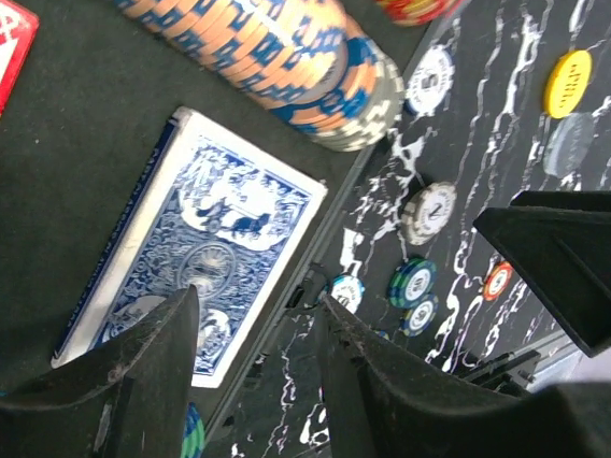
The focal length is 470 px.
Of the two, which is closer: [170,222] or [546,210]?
[170,222]

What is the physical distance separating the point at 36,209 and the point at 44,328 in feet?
0.13

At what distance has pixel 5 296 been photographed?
120 mm

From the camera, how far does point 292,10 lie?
0.12 metres

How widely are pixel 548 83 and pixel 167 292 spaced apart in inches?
13.25

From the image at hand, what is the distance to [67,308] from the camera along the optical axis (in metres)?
0.13

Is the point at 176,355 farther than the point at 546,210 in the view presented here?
No

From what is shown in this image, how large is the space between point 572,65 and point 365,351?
36.3 centimetres

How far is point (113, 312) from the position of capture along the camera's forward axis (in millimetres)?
138

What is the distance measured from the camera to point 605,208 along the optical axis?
0.27 m

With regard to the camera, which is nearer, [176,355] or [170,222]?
[176,355]

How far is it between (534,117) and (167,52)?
0.33 metres

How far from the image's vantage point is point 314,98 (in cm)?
14.6

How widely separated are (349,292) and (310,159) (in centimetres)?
15.4

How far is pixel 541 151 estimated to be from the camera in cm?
40.3

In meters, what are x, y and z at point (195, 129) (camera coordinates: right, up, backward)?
(-0.032, 0.028, -0.131)

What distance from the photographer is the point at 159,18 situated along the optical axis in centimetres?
11.2

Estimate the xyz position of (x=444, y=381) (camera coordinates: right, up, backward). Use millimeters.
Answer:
(22, -25, -77)

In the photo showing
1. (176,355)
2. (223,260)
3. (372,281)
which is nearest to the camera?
(176,355)

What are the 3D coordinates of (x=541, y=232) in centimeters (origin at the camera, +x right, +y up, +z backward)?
(11.0, -0.2, -22.9)

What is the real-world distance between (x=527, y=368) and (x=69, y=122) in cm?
63.1

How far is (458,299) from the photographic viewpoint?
1.381ft

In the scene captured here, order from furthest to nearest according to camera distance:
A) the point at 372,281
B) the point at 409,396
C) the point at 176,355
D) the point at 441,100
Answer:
the point at 372,281 > the point at 441,100 > the point at 176,355 > the point at 409,396
